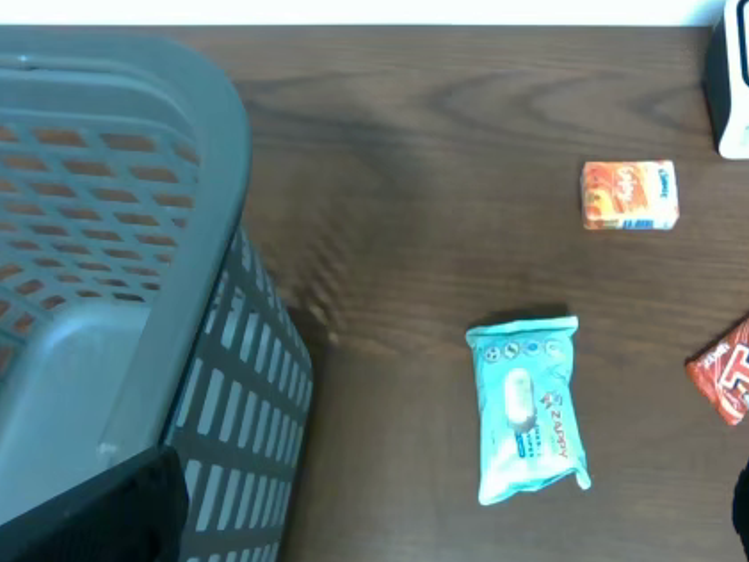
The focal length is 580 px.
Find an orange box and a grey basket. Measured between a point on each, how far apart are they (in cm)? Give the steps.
Orange box: pixel (627, 187), depth ≈ 47.6 cm
Grey basket: pixel (93, 340), depth ≈ 45.9 cm
Difference in the image plane ≈ 44.9 cm
Depth difference = 47.6 - 45.9 = 1.7 cm
Straight-line distance = sqrt(difference in the image plane^2 + depth difference^2) = sqrt(44.9^2 + 1.7^2) = 44.9 cm
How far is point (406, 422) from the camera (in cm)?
43.9
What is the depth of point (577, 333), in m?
0.46
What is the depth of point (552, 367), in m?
0.41
